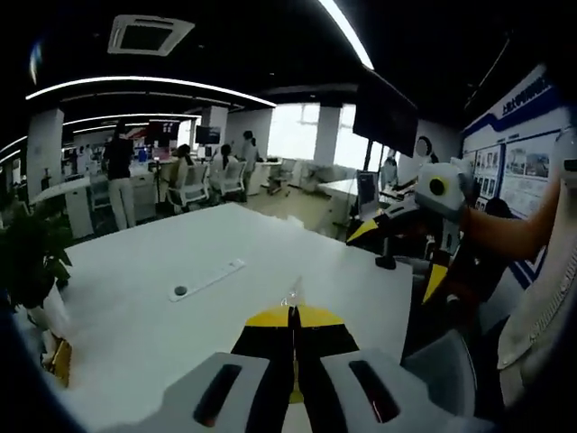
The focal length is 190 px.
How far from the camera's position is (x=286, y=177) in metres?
5.040

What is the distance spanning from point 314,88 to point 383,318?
4679 mm

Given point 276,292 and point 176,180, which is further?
point 176,180

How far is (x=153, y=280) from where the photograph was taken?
0.468 metres

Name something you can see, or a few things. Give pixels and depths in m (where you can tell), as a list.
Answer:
- table (135, 316)
- long white strip (207, 280): 0.539 m

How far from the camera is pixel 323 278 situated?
0.631 m

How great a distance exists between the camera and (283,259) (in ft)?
2.366

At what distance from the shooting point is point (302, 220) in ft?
11.143

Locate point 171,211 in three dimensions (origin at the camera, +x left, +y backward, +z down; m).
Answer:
(2.072, -2.823, -0.082)

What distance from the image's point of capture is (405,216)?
238mm

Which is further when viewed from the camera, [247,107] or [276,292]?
[247,107]

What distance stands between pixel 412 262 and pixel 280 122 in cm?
576.9

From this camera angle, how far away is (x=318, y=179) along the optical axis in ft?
17.285

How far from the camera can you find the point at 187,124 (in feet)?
19.139

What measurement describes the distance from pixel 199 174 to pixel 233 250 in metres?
2.123

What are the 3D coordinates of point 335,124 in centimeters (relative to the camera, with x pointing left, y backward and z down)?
(-122.6, -484.0, -256.3)

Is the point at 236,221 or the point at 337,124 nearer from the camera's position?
the point at 236,221

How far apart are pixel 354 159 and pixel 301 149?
1638mm
